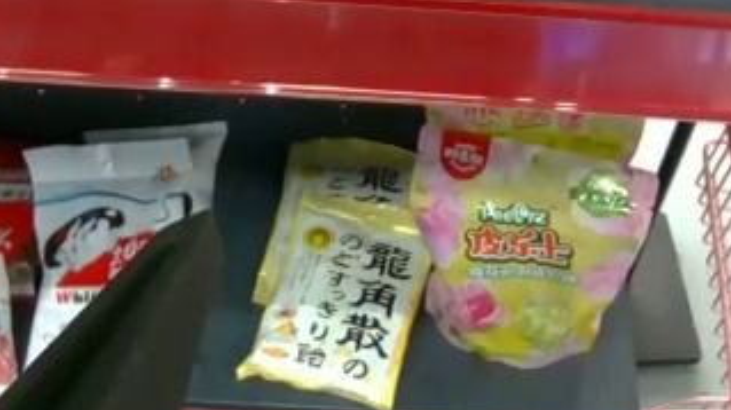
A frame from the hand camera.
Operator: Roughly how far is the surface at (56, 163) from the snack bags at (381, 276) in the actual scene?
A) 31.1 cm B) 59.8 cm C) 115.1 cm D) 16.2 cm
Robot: A
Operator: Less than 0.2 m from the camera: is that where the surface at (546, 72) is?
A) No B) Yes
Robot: A
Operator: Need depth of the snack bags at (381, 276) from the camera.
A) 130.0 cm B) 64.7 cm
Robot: B
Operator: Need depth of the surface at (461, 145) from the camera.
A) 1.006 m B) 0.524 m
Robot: B
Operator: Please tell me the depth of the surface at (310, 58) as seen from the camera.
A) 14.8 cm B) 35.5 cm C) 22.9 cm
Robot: B
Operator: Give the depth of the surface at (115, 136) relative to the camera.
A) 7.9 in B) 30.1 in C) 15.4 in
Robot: B
